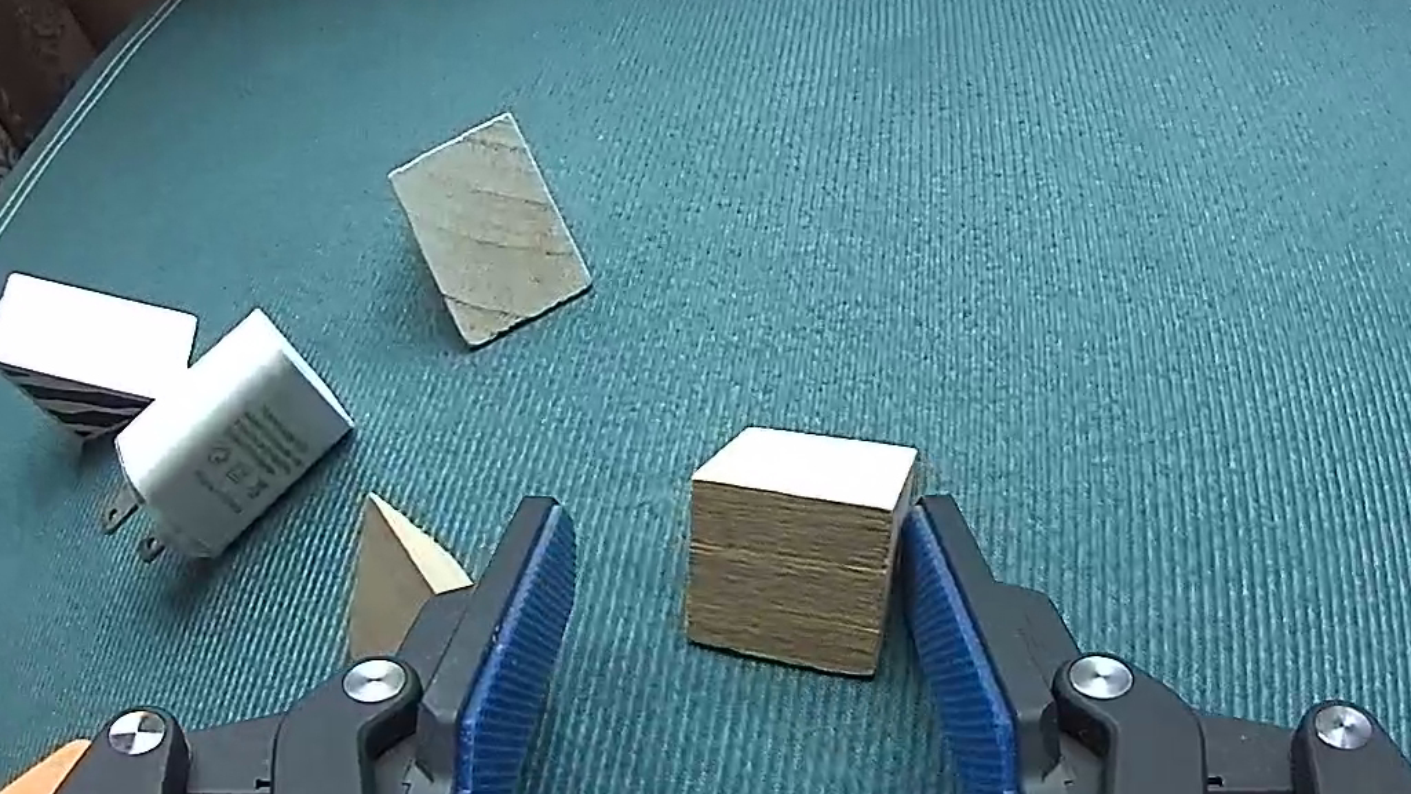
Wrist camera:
If a robot mixed up left and right and fetched what it thought was the left one of the striped wedge seen at (86, 353) and the small wooden wedge seen at (403, 567) in this image, which would it bring, the small wooden wedge seen at (403, 567) or the striped wedge seen at (86, 353)?

The small wooden wedge.

If the picture were mirrored vertically, on which side of the light wooden wedge block seen at (799, 547) would the white charger show up, right or left?

Left.

In standard image pixel coordinates, would the check x(the striped wedge seen at (86, 353)) > x(the light wooden wedge block seen at (799, 547)) pass?

No.

A robot ignoring depth compares the image sizes of the striped wedge seen at (86, 353) and the light wooden wedge block seen at (799, 547). Would it overestimate or underestimate the true size of the striped wedge seen at (86, 353) relative to the light wooden wedge block seen at (799, 547)?

Underestimate.

Suppose a leash fixed at the camera lets a toy go as far as the light wooden wedge block seen at (799, 547) at most. Could the toy get to the striped wedge seen at (86, 353)?

No.

To approach the white charger, should a gripper at the image's centre head right or left in the picture?

Left.

